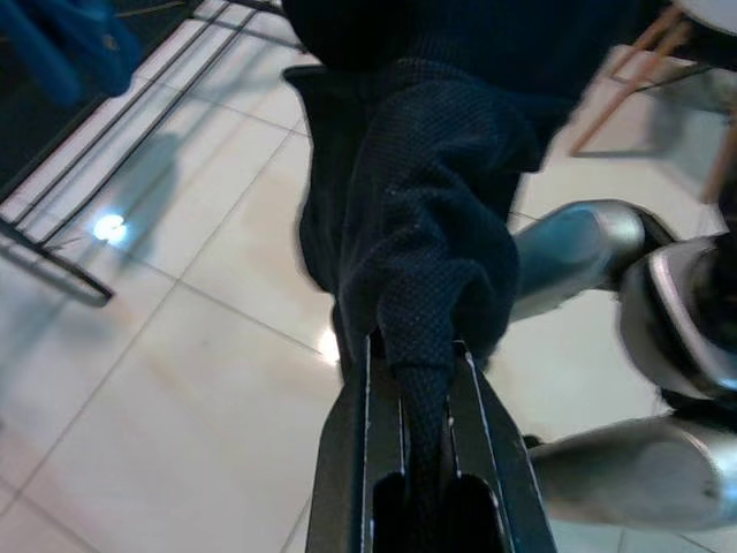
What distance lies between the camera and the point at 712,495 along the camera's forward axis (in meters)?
0.320

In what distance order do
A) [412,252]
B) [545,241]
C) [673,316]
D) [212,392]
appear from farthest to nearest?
[212,392] > [545,241] > [673,316] > [412,252]

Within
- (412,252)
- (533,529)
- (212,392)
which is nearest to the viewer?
(533,529)

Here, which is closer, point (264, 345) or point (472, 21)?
point (472, 21)

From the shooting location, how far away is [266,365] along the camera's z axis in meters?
0.950

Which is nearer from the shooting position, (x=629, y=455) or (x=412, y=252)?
(x=412, y=252)

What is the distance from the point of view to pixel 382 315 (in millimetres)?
87

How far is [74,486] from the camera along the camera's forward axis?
0.858 metres

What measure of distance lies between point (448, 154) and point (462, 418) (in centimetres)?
6.2

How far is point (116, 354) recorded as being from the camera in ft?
3.173

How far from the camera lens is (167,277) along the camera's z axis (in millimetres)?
1056

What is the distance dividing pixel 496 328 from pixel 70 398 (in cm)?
105.6

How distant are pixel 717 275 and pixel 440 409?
1.037 feet

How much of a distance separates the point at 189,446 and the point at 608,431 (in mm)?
757

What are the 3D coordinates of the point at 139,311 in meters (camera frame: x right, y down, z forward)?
(-0.511, 0.084, 1.013)

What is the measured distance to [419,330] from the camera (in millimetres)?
81

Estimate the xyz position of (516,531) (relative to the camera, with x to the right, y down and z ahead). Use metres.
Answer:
(0.019, 0.035, 0.062)

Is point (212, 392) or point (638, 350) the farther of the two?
point (212, 392)

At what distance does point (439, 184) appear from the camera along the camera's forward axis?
0.104 m

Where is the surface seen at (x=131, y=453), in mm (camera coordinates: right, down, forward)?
(-461, 344, 879)

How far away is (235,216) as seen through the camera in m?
1.133

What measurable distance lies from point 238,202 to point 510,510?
116.3 centimetres

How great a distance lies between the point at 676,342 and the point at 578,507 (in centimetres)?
20.4
